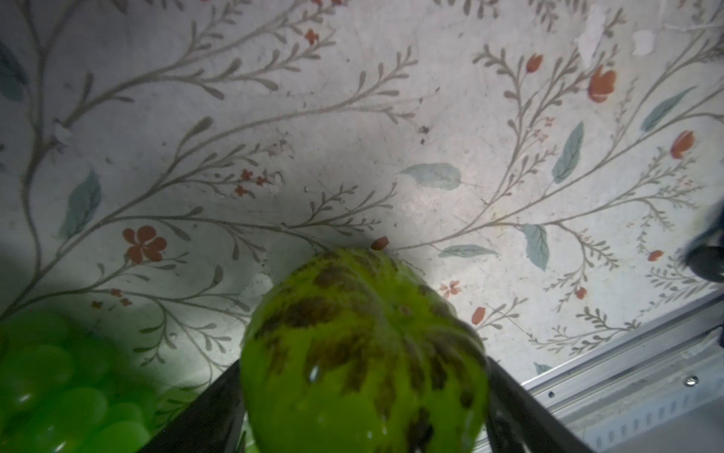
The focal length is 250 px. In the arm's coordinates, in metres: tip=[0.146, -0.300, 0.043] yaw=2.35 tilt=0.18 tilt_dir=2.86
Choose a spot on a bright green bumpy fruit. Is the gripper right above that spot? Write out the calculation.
Bright green bumpy fruit: pixel (363, 362)
Going straight down, the gripper lands at: (349, 312)
Gap right in the picture ≈ -0.003 m
Gap up in the picture ≈ 0.035 m, ignoring height (the point only appears below the landing spot because of the viewpoint)
Picture right, in the arm's axes = (cos(yaw), sin(yaw)) = (cos(2.35), sin(2.35)) = (-0.703, 0.711)
Picture up, in the arm's axes = (-sin(yaw), cos(yaw)) = (-0.711, -0.703)
Move = gap right × picture right + gap up × picture up = -0.003 × (-0.703, 0.711) + 0.035 × (-0.711, -0.703) = (-0.023, -0.027) m
Goal = tip + move = (0.146, -0.300) + (-0.023, -0.027) = (0.123, -0.327) m
Distance to move = √((-0.023)² + (-0.027)²) = 0.035 m
Lined up (within 0.02 m)? 0.035 ≥ 0.02, so no
